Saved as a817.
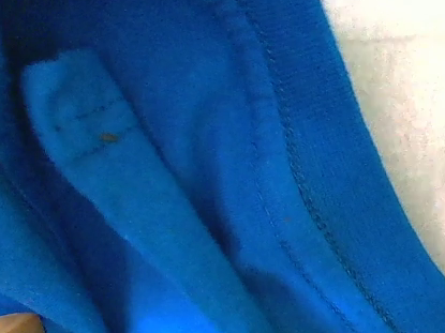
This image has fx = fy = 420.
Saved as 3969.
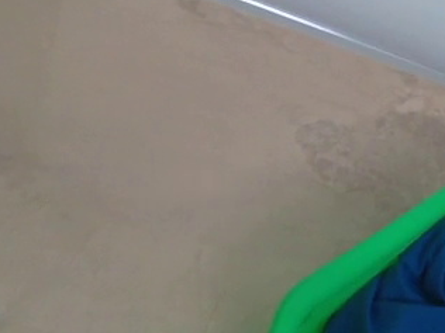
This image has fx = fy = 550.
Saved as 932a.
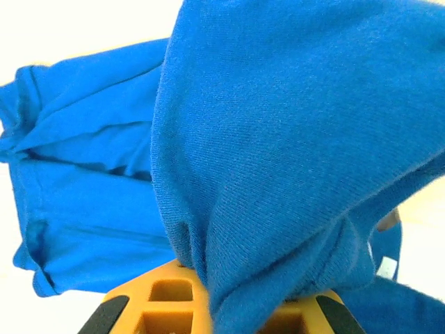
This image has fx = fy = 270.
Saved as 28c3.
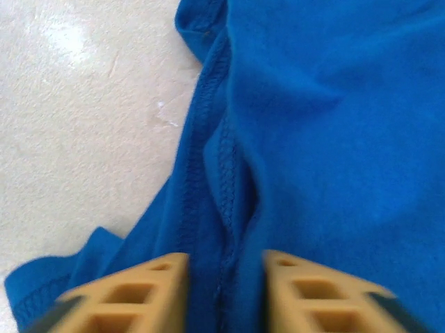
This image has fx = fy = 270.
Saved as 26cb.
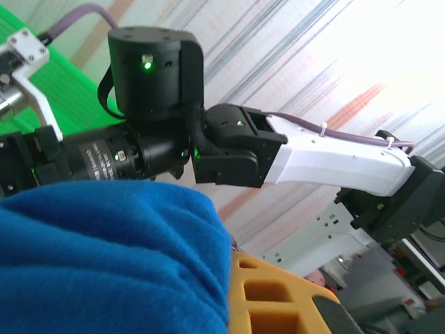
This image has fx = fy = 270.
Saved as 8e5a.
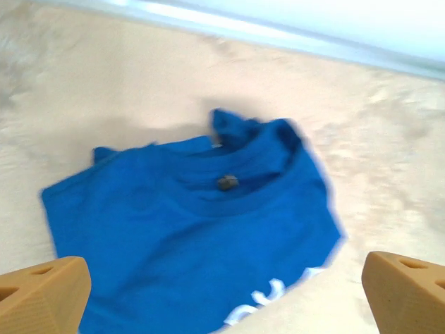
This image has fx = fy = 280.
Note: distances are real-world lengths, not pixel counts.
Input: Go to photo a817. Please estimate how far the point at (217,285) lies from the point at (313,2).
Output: around 0.060 metres
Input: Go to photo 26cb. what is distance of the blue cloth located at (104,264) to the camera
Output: around 0.050 metres
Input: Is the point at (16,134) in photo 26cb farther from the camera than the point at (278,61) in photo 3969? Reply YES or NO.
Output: NO
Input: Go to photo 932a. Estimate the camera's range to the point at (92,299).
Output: around 0.299 metres
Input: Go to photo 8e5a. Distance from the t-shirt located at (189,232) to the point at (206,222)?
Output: around 0.018 metres
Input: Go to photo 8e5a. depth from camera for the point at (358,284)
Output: around 0.334 metres
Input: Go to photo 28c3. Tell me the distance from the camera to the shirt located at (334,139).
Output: around 0.115 metres
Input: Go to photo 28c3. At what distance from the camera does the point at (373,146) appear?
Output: around 0.114 metres
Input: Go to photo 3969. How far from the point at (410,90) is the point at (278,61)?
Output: around 0.173 metres
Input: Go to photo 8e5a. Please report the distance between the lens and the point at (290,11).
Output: around 0.464 metres
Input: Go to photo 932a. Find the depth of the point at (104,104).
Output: around 0.268 metres
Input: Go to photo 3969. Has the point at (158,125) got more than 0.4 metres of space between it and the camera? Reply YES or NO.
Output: YES
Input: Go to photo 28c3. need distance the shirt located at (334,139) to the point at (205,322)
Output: around 0.087 metres
